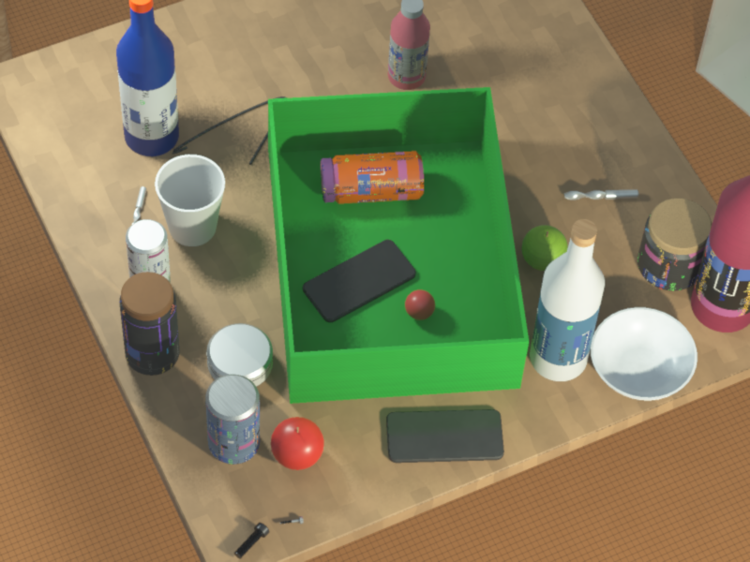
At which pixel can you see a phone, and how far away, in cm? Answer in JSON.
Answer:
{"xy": [444, 436], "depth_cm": 293.2}

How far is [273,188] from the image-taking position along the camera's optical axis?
3073 millimetres

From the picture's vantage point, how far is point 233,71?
324.1 centimetres

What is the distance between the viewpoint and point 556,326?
2882 millimetres

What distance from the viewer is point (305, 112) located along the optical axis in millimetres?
3094

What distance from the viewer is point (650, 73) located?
4.193 meters

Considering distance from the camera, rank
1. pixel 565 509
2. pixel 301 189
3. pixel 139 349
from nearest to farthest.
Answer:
pixel 139 349
pixel 301 189
pixel 565 509

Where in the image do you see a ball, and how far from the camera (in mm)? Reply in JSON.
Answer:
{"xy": [420, 304], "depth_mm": 2999}

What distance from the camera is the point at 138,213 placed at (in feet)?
10.170

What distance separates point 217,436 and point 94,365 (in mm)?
1008

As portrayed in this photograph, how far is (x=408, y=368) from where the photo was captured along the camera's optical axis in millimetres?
2911

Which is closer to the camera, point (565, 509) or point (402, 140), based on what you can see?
point (402, 140)

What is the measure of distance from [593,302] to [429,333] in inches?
10.66

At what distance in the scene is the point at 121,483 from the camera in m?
3.707

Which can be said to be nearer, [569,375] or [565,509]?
[569,375]

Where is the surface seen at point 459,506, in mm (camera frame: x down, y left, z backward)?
(364, -137, -3708)

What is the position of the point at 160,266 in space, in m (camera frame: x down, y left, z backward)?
(-0.019, 0.276, -2.955)

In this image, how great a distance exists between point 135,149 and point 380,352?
516 mm

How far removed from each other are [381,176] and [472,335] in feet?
0.821
